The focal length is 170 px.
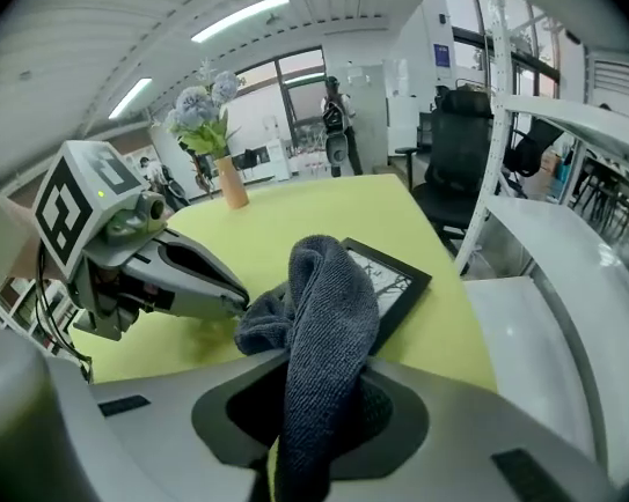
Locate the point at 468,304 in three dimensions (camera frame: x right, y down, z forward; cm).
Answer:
(15.2, 5.0, 13.5)

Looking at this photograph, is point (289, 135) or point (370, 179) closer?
point (370, 179)

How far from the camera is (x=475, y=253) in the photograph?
110.9cm

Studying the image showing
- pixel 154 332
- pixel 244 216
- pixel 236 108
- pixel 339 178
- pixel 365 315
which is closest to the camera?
pixel 365 315

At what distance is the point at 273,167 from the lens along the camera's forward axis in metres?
3.47

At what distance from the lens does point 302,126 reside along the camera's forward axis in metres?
3.29

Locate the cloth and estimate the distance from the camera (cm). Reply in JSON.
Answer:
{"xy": [317, 315], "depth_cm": 8.6}

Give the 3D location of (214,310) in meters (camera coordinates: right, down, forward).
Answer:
(-0.083, 0.049, 0.128)

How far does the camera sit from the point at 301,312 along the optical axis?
92mm

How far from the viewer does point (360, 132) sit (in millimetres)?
2701

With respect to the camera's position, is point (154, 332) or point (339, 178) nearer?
point (154, 332)

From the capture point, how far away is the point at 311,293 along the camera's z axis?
0.10 m

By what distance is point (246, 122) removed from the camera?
3366mm

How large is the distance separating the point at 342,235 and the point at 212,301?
0.638 ft

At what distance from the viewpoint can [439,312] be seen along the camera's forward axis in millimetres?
137

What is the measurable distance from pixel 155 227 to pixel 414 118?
11.934 ft

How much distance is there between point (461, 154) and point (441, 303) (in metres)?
1.41

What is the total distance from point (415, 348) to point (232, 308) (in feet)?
0.52
